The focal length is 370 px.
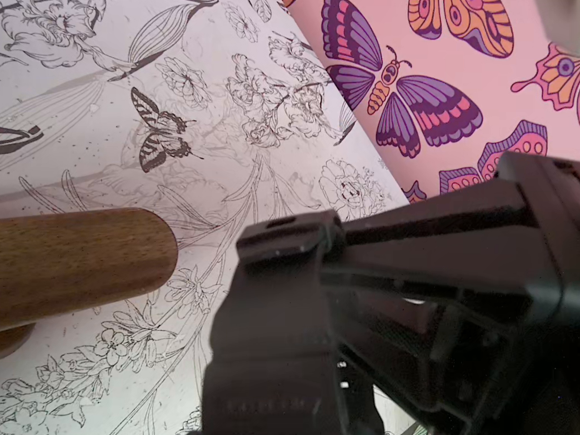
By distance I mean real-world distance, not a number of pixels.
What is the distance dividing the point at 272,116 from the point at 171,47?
0.135 meters

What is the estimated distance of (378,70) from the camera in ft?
2.078

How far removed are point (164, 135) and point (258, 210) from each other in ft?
0.378

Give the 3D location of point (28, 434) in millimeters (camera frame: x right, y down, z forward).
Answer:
(-153, 120, 227)

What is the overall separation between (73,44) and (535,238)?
1.370ft

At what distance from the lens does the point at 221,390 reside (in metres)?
0.077

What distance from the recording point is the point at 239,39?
1.784 feet

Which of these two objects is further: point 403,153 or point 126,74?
point 403,153

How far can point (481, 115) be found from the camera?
546mm

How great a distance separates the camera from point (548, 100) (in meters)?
0.487

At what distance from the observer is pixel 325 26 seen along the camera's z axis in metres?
0.672

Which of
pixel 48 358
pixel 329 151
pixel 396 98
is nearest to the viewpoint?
pixel 48 358

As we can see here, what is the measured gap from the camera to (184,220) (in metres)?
0.356

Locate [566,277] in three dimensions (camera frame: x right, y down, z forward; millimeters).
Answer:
(59, 12, 75)

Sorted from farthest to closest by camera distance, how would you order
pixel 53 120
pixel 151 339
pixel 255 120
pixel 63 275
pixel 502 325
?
pixel 255 120 → pixel 53 120 → pixel 151 339 → pixel 63 275 → pixel 502 325

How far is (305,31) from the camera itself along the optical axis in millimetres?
701

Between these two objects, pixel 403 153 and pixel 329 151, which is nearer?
pixel 329 151

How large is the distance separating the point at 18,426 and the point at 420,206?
10.14 inches

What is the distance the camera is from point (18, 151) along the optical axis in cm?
30.1

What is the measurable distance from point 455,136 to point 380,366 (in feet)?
1.790

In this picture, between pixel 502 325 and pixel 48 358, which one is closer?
pixel 502 325

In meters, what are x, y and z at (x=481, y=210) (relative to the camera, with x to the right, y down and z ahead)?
(0.053, -0.002, 0.099)

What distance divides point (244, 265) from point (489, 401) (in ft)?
0.237
